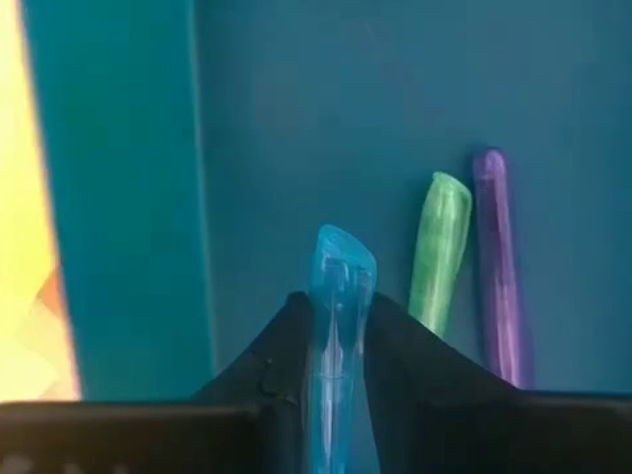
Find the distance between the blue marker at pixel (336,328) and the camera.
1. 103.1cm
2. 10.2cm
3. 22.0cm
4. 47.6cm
2
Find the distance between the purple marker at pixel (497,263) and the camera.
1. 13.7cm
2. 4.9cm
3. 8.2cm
1
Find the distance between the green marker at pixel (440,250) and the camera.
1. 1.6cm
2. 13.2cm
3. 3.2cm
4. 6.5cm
2
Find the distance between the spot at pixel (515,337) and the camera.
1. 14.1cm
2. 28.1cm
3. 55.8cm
1
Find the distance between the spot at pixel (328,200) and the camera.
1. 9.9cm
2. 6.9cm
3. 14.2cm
3
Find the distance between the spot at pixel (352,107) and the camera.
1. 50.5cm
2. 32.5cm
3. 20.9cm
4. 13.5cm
4
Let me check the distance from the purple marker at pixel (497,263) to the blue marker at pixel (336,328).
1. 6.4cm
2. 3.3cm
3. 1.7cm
1
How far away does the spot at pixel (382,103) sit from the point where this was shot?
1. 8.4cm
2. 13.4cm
2
